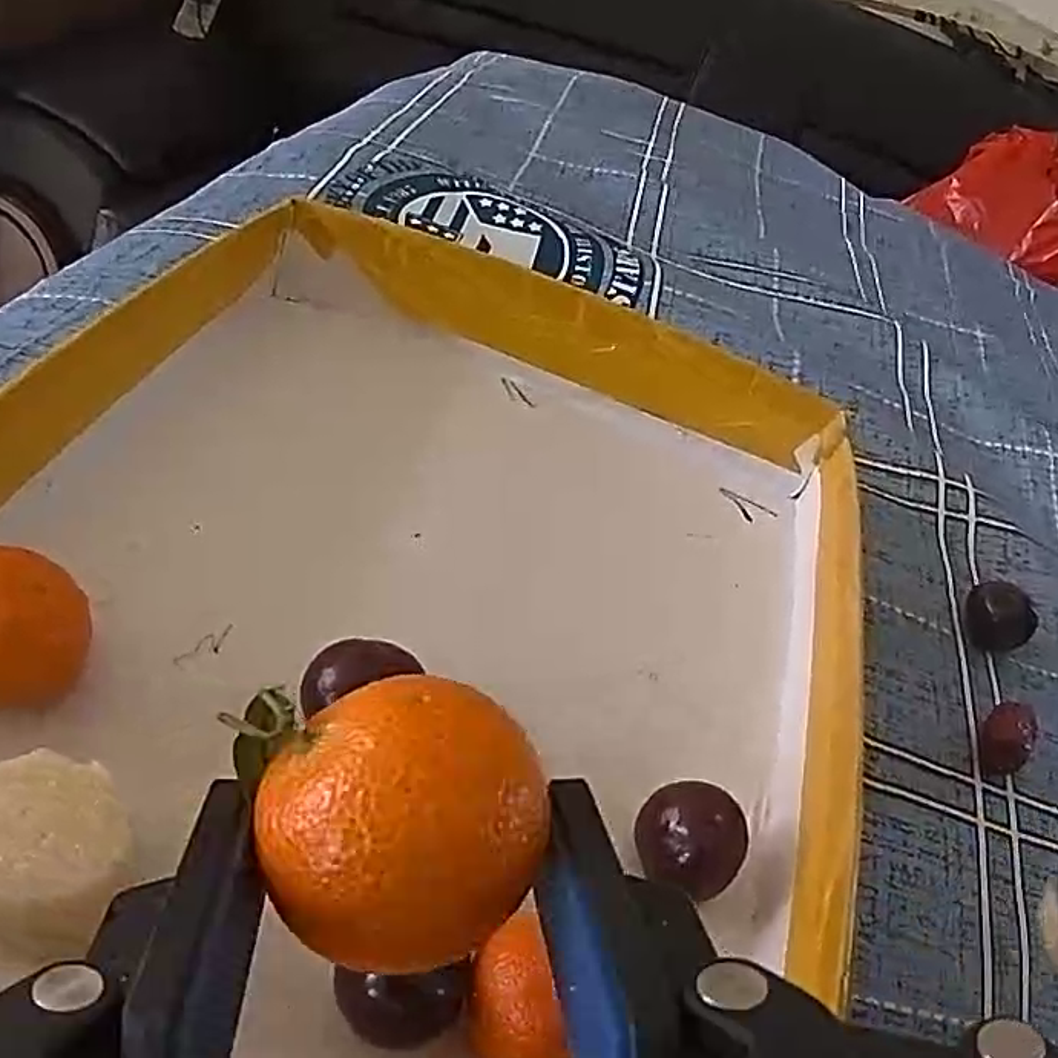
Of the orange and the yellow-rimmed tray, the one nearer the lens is the orange.
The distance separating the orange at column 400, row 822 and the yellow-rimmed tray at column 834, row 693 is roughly 17.0 cm.
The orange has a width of 3.5 cm.
